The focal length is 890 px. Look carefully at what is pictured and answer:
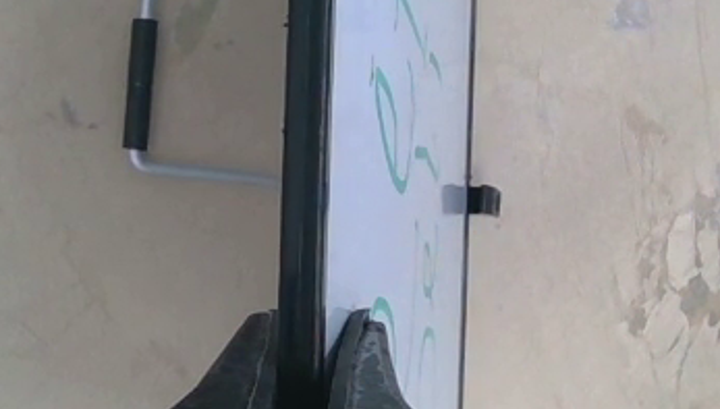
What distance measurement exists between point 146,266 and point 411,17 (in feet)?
0.71

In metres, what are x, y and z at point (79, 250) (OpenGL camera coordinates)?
(-0.113, -0.018, -0.358)

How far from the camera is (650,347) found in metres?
0.50

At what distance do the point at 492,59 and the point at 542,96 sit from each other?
0.04 metres

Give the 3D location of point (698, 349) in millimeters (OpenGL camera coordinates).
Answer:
(196, -84, -518)

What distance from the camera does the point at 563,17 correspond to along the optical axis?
0.46 metres

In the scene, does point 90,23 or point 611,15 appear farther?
point 611,15

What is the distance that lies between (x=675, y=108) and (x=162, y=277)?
0.30 metres

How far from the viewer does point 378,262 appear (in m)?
0.16

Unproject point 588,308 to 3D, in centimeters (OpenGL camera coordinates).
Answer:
(12.2, -5.6, -47.9)

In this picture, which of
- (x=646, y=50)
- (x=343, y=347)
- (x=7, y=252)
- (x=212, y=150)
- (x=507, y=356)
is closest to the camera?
(x=343, y=347)

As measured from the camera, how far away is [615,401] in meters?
0.49

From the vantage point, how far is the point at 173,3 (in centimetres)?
37.0

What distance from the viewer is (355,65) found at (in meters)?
0.14

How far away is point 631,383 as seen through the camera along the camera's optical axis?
496 millimetres

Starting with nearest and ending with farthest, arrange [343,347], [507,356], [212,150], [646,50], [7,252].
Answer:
[343,347]
[7,252]
[212,150]
[507,356]
[646,50]

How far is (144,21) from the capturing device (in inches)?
14.30

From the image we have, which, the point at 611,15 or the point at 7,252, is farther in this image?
the point at 611,15

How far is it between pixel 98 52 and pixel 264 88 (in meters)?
0.07

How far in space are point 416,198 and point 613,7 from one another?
31.9cm

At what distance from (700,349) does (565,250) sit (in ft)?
0.39

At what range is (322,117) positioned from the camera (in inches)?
4.72

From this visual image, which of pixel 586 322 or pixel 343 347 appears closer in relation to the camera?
pixel 343 347
